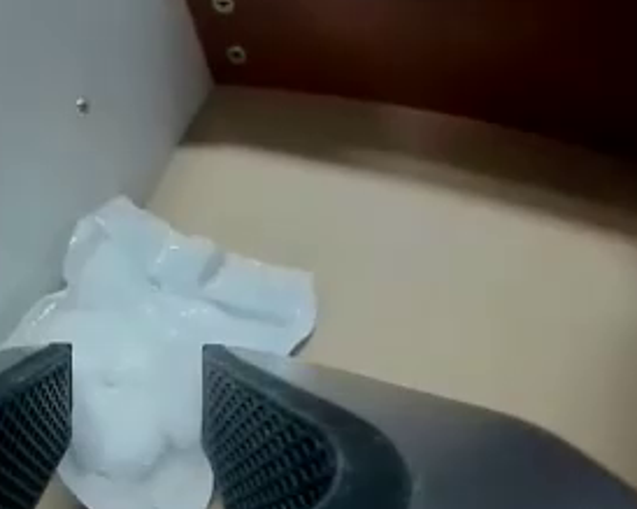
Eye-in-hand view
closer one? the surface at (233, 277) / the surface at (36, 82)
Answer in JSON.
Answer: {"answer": "surface at (36, 82)"}
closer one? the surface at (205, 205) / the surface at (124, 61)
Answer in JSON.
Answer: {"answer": "surface at (124, 61)"}
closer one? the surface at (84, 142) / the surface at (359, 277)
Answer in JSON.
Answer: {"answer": "surface at (84, 142)"}
